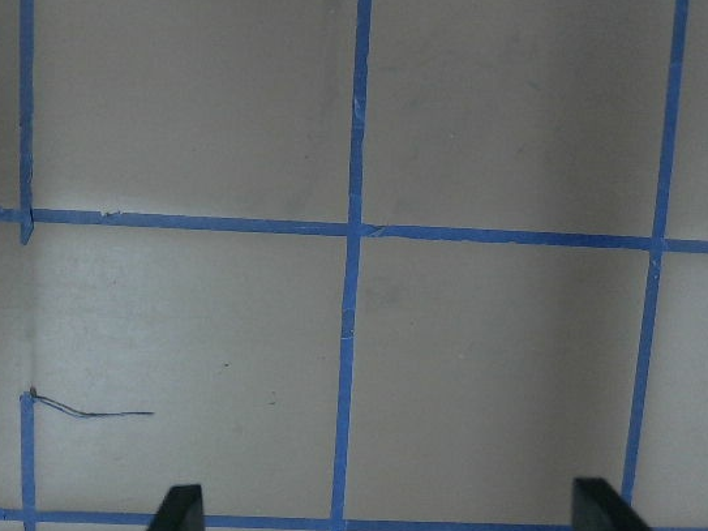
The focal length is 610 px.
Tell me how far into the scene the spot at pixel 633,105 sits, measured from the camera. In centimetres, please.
46.6 centimetres.
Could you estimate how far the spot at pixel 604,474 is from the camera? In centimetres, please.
50.0 centimetres.
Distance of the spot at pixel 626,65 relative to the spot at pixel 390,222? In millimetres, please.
212 millimetres.
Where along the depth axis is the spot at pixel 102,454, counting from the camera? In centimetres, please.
47.1 centimetres.
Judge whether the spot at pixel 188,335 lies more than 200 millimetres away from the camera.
Yes.
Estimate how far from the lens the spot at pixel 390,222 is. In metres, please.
0.465 metres.
